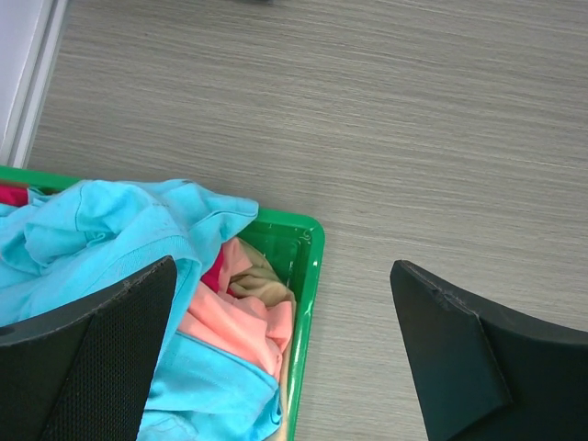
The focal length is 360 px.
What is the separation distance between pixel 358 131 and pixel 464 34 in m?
0.168

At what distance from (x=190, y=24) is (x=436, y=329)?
0.403m

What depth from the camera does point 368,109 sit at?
38.0 cm

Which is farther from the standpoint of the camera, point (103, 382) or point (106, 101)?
point (106, 101)

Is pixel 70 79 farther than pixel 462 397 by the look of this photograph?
Yes

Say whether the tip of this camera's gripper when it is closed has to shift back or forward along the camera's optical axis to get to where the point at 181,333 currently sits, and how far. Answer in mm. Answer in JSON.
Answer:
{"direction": "forward", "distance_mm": 84}

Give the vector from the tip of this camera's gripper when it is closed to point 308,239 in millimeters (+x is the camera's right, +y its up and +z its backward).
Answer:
(15, 4, -159)

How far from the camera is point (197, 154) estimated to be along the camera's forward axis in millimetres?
366

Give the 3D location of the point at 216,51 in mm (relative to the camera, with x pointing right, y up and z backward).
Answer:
(-84, 182, -382)

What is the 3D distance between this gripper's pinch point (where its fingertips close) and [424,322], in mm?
58

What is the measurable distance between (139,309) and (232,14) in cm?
37.7

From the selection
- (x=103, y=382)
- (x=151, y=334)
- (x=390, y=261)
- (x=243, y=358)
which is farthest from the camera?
(x=390, y=261)

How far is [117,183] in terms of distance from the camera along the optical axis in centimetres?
27.1

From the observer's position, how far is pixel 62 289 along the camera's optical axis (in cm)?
24.6

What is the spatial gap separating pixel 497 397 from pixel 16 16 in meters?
0.525

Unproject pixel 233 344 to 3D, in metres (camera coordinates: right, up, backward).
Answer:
(-0.042, -0.085, -0.249)

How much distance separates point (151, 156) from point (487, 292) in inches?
14.37

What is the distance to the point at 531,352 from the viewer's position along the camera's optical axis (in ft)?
0.214

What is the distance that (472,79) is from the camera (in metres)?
0.390

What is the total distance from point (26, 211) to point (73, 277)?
8.9cm

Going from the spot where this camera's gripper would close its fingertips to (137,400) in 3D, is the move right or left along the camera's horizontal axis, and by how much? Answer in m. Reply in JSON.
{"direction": "left", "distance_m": 0.045}

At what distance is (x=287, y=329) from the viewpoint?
0.289m

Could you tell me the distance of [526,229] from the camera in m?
0.369

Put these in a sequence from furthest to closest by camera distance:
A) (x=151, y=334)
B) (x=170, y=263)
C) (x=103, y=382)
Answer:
(x=170, y=263) → (x=151, y=334) → (x=103, y=382)

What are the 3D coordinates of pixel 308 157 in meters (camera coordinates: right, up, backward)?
(0.014, 0.067, -0.370)

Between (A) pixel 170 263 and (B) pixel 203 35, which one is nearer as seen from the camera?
(A) pixel 170 263

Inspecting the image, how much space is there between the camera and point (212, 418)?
24.4 centimetres
